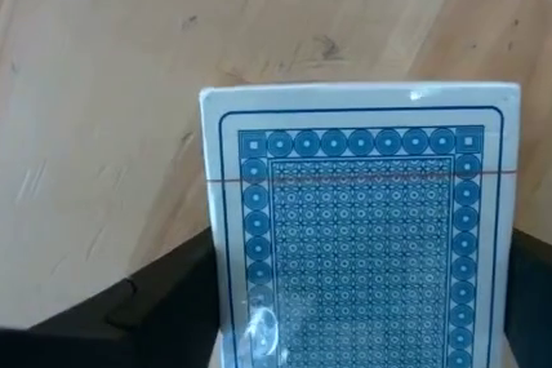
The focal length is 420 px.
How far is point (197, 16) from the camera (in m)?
0.092
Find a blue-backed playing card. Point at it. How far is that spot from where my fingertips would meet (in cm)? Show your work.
Where the fingertips would meet: at (359, 241), depth ≈ 11.0 cm
Blue-backed playing card: at (361, 169), depth ≈ 8.5 cm
Forward = object depth − fingertip depth = 8.5 − 11.0 = -2.5 cm
Right of the fingertips ≈ -0.2 cm
Down from the fingertips ≈ -1.9 cm
Total distance = √(forward² + right² + down²) = √((-2.5)² + (-0.2)² + (-1.9)²) = 3.1 cm
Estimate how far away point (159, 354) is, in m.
0.067
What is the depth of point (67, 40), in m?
0.094
